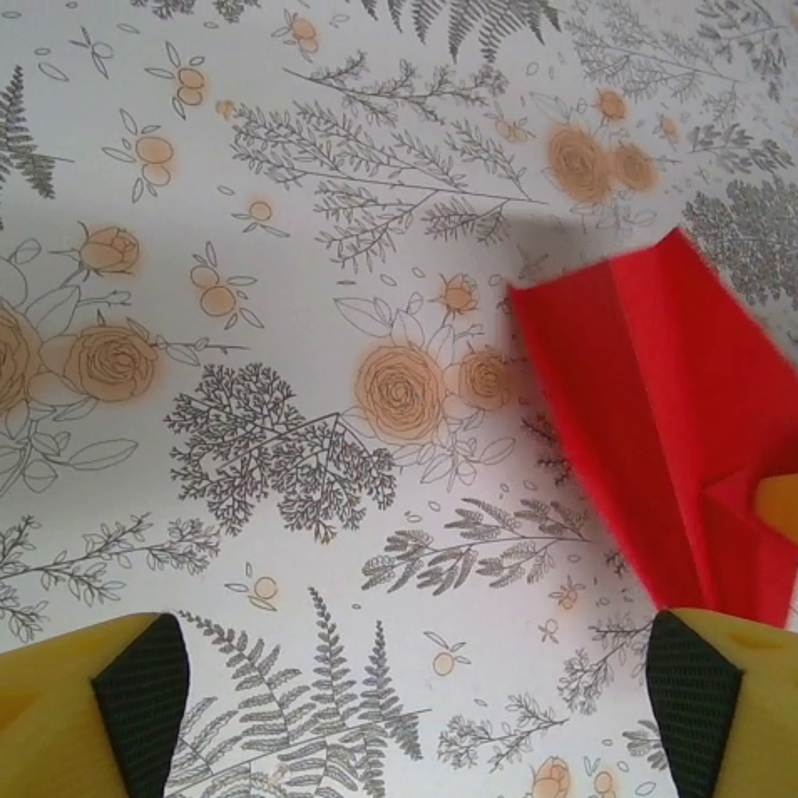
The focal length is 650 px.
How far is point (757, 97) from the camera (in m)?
0.444
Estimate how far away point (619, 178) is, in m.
0.356
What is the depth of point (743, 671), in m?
0.070
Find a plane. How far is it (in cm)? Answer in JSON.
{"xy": [649, 419], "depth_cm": 23.7}
